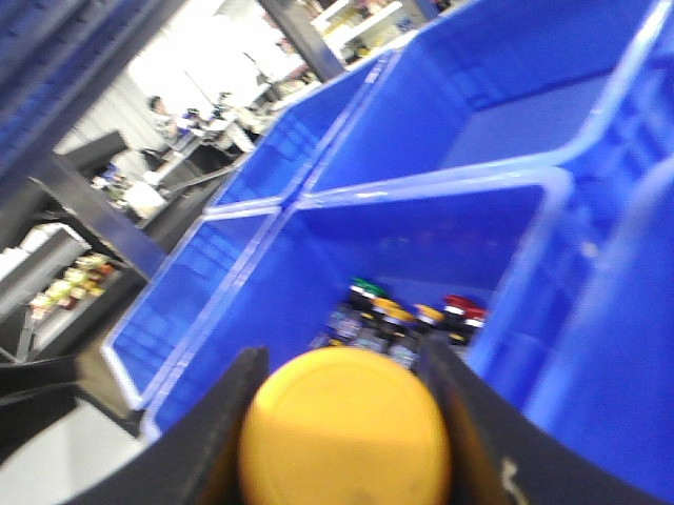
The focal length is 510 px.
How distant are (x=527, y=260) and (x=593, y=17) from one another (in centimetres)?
40.4

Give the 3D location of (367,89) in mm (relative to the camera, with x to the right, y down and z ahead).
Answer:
(38, -222, 757)

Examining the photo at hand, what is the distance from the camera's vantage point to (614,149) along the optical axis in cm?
36.0

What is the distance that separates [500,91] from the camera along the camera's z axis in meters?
0.735

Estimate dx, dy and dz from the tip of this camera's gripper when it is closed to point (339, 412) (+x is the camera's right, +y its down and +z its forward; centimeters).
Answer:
(-0.1, -0.2, -2.7)

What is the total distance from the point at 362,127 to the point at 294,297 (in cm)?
25.1

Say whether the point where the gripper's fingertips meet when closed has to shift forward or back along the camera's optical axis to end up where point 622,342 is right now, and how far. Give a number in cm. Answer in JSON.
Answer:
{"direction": "forward", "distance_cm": 14.3}

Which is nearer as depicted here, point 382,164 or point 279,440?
point 279,440

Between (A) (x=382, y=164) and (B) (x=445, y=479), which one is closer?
(B) (x=445, y=479)

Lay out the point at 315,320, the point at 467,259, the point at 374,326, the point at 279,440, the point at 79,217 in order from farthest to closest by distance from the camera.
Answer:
the point at 79,217 → the point at 315,320 → the point at 374,326 → the point at 467,259 → the point at 279,440

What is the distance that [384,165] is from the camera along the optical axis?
732mm

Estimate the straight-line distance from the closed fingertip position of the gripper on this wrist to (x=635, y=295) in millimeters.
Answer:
211

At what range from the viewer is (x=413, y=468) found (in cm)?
8.6

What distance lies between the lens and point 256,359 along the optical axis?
10.4cm

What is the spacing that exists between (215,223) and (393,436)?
0.949m

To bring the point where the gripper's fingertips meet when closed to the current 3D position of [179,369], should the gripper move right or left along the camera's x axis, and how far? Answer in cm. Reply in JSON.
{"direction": "left", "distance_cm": 19.6}

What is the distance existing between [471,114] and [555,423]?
0.633 metres

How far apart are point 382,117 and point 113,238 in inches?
24.35

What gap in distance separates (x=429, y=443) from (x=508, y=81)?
708 mm

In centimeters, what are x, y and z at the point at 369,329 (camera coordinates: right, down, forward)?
(3.3, 10.5, 61.5)

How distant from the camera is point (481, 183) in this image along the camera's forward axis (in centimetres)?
38.7

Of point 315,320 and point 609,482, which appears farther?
point 315,320

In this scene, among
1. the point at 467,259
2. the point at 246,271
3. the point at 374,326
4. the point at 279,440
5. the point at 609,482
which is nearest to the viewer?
the point at 609,482

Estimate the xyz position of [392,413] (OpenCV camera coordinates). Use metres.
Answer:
(0.009, 0.030, 0.091)

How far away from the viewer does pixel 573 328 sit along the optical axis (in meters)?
0.251

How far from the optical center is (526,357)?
0.293m

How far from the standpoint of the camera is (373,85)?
750 millimetres
